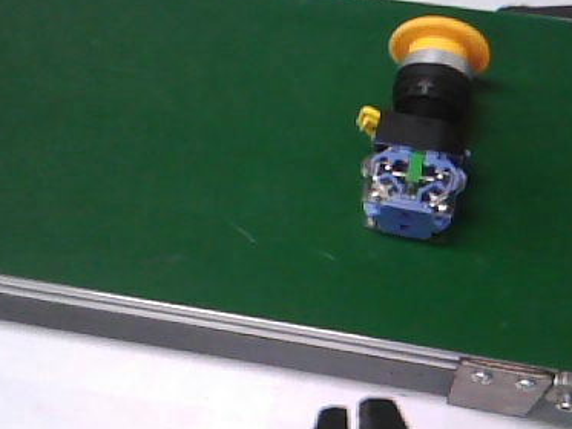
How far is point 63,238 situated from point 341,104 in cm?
11.9

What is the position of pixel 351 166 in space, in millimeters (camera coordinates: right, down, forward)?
(26, -19, 295)

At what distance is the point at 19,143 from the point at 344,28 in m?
0.140

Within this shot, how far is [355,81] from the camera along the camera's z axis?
310mm

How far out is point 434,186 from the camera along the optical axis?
0.261m

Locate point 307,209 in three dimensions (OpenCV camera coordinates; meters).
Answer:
(0.008, -0.002, 0.290)

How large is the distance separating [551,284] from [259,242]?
0.109 metres

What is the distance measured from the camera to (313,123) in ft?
1.000

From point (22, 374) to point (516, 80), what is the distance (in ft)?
0.817

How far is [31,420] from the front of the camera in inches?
13.30

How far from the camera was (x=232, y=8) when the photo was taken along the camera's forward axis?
33.1 cm

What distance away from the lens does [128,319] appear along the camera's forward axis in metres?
0.288

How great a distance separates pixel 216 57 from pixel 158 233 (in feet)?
0.265

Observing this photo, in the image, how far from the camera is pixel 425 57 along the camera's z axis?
280 millimetres

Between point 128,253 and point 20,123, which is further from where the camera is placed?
point 20,123

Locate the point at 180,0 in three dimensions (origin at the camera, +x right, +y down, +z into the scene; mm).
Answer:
(-45, -91, 336)

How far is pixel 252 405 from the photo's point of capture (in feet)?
1.086

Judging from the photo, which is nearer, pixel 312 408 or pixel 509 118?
pixel 509 118

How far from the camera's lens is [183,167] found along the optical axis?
11.92 inches

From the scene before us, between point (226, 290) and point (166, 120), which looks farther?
point (166, 120)

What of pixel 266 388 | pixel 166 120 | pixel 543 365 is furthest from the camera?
pixel 266 388

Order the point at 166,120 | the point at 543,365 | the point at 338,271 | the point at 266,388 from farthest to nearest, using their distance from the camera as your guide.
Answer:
the point at 266,388
the point at 166,120
the point at 338,271
the point at 543,365

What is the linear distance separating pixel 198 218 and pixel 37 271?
0.062m
